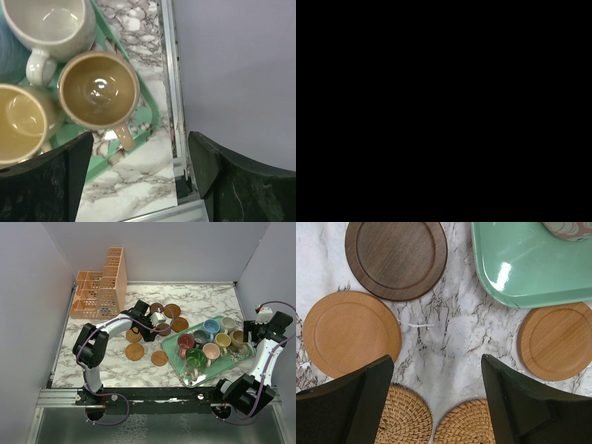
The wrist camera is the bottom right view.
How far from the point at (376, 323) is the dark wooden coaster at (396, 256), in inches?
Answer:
2.5 inches
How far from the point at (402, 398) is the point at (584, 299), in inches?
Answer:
8.0 inches
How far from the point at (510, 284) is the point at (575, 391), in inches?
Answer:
5.9 inches
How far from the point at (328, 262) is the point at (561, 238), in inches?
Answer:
8.5 inches
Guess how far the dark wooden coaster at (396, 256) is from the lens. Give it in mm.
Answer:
166 millimeters
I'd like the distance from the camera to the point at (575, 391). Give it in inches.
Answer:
8.3 inches
